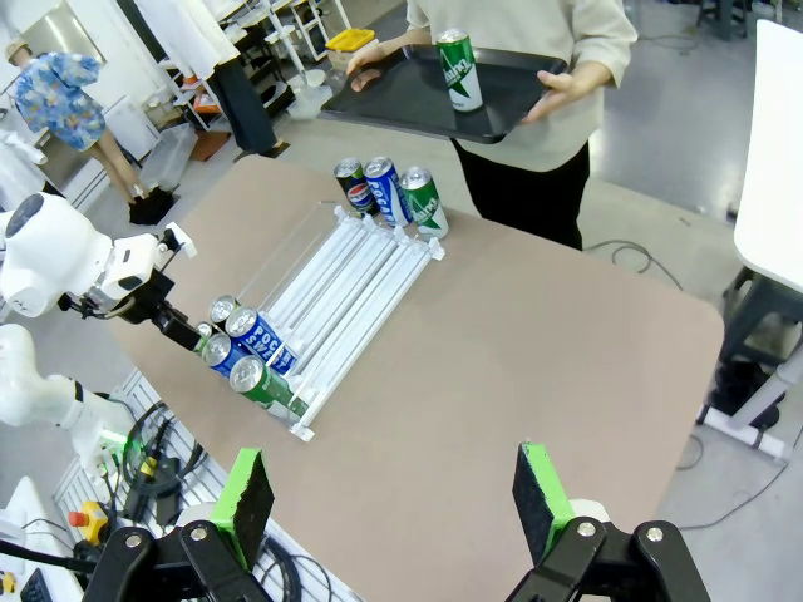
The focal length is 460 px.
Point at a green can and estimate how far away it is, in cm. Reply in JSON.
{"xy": [252, 379], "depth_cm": 56.1}
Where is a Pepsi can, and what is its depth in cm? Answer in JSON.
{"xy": [380, 172], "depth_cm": 71.8}
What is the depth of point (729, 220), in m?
1.576
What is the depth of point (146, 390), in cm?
100.9
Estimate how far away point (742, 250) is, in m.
0.598
